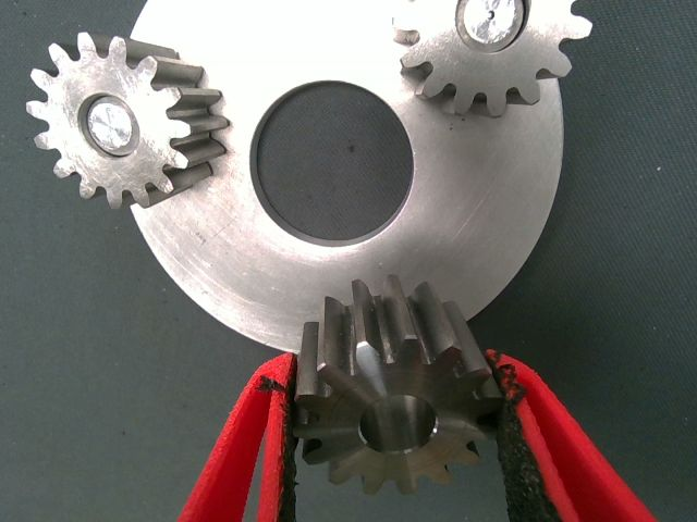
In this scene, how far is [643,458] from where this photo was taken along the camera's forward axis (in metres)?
0.175

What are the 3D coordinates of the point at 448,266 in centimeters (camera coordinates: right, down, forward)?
(3.2, 0.4, 14.4)

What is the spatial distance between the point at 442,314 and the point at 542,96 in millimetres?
81

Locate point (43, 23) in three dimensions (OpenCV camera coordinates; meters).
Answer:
(-0.100, -0.074, 0.132)

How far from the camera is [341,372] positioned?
7.8 cm

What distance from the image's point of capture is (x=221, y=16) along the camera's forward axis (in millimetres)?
120

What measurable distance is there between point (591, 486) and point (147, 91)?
123 mm

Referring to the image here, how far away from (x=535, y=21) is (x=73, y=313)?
0.620 feet

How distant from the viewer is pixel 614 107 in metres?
0.130

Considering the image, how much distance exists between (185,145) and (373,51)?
0.198 feet

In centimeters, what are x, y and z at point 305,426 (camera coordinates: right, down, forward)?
(-1.0, 3.4, 8.3)

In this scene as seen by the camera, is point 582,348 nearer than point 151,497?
Yes

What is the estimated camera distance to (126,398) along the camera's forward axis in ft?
0.597

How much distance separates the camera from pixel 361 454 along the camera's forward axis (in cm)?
8.6

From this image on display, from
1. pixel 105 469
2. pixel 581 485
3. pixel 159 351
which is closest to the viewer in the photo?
pixel 581 485

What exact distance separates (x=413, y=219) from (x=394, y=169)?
18mm

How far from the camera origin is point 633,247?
14.5 centimetres

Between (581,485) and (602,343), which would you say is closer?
(581,485)

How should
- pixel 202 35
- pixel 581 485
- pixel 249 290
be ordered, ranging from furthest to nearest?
pixel 249 290 > pixel 202 35 > pixel 581 485

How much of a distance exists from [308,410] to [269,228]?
0.251 feet

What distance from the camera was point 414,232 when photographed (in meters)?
0.141

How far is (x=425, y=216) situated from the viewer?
14.0 cm

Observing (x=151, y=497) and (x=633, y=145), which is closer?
(x=633, y=145)
